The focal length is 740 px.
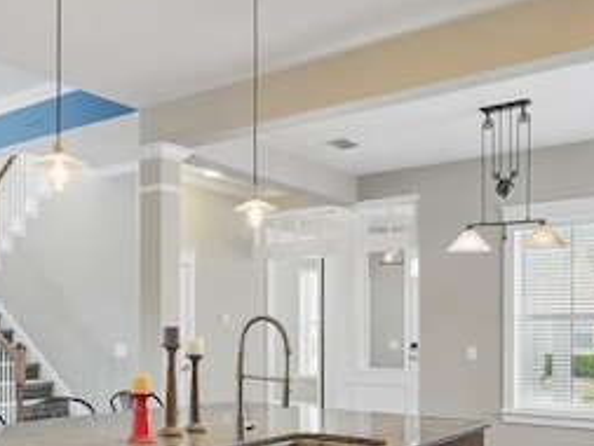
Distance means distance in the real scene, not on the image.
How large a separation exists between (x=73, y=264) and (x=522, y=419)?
4.57 metres

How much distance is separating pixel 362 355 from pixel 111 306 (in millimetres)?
2753

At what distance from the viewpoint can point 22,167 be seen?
765 cm

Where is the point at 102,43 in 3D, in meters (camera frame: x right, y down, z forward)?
(-1.12, -1.01, 4.23)

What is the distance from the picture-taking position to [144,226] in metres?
5.25

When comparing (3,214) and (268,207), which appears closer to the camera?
(268,207)

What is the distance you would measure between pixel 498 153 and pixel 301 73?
10.3 feet

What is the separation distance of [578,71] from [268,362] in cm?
503

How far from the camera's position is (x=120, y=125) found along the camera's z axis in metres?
5.53

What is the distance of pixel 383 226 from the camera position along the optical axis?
8.11 meters

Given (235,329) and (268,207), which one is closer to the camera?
(268,207)

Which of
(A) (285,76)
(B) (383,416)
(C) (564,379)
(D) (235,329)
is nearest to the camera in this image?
(B) (383,416)

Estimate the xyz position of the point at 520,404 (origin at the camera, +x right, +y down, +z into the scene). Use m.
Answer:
(2.00, 1.70, 7.12)

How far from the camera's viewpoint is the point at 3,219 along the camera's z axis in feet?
25.8

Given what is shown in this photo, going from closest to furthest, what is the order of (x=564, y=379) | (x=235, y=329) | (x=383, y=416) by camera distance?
(x=383, y=416)
(x=564, y=379)
(x=235, y=329)

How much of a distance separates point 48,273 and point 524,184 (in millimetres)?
4757

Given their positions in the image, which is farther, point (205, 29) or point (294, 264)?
point (294, 264)

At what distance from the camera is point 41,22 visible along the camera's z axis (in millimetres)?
3890

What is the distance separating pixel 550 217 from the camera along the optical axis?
7155mm

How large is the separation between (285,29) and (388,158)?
335 cm

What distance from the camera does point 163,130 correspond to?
5.28 metres

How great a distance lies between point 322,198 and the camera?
7680mm

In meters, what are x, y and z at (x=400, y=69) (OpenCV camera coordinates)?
(0.52, -0.81, 4.35)
